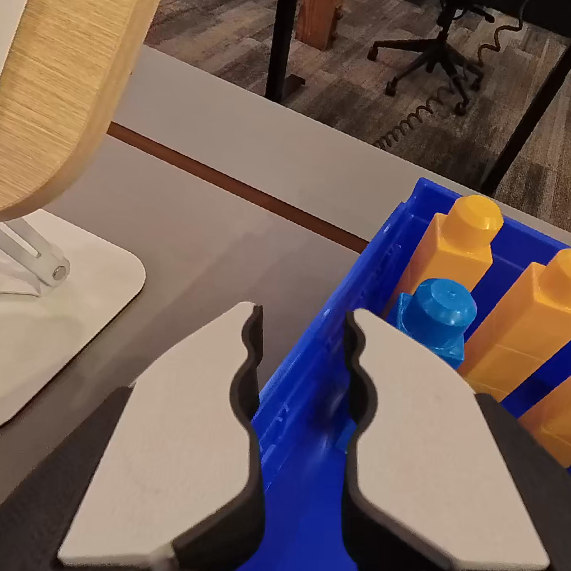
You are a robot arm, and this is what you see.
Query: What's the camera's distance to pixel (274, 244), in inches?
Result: Approx. 15.4 in.
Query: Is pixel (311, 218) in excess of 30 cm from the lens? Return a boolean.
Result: True
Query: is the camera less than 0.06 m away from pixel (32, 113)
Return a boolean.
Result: False
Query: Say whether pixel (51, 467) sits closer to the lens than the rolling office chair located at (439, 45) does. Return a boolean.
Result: True
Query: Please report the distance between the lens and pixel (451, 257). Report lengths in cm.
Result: Approx. 23.8 cm.
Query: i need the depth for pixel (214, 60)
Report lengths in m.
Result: Approx. 2.372 m.
